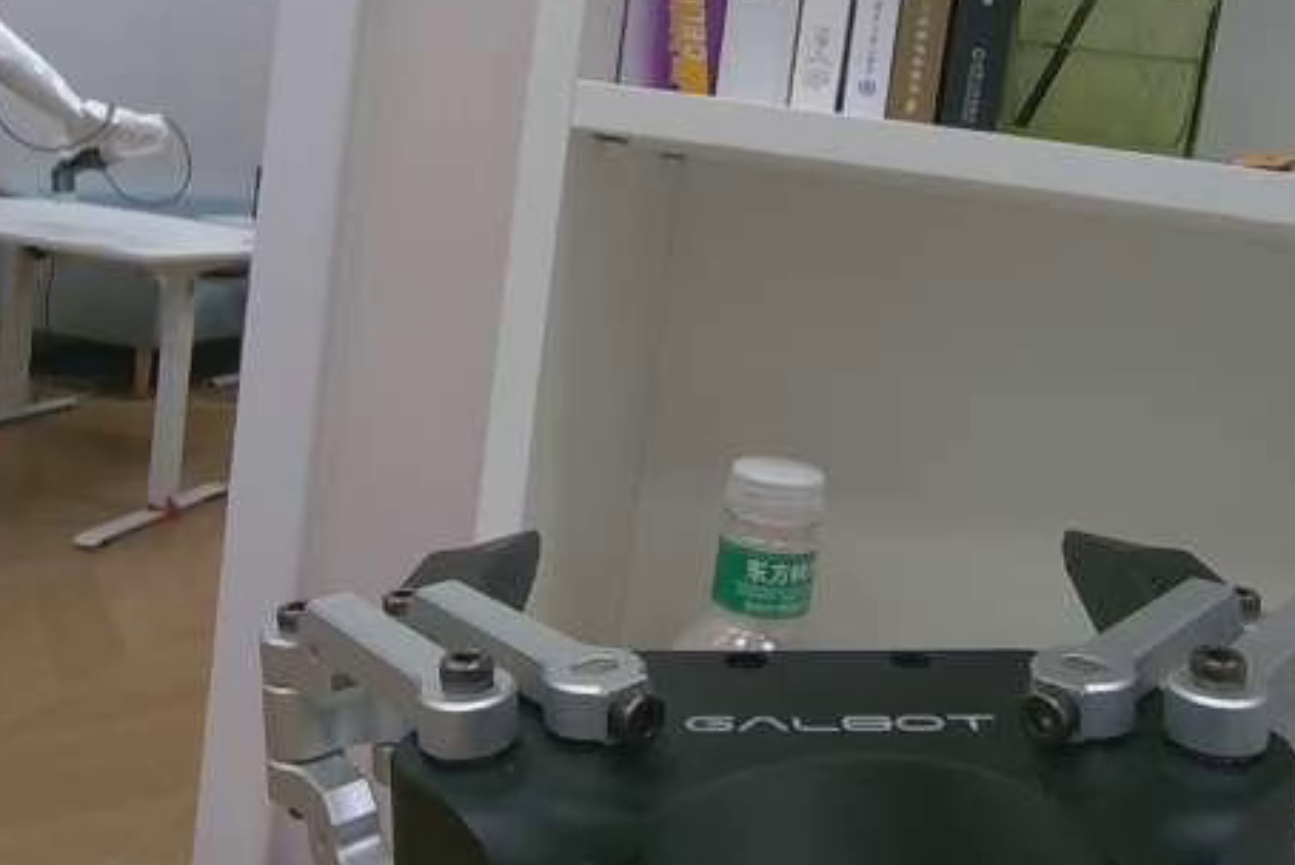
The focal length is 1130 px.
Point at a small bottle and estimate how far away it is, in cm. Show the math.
Position in the image: (763, 580)
Endpoints: (718, 549), (813, 579)
Size in pixels = √((813 - 718)² + (579 - 549)²) = 100 px
Real size ≈ 4.0 cm
Distance from the camera = focal length × real size / size in pixels = 1130 × 4.0 / 100 = 45.2 cm
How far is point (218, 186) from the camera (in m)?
4.849
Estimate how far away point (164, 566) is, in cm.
262.3
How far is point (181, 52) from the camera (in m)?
4.632
